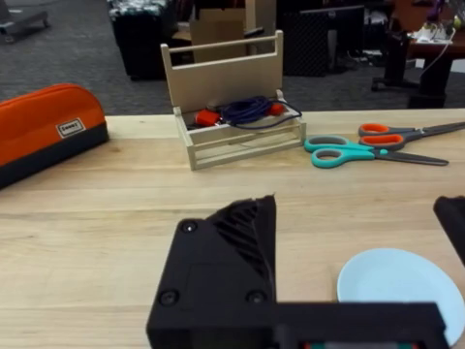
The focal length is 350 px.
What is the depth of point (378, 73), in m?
3.167
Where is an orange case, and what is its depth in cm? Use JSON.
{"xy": [37, 129], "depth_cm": 50.7}
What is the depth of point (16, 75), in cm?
336.2
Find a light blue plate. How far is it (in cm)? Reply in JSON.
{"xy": [387, 274], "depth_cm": 35.5}
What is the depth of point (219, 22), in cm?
266.2
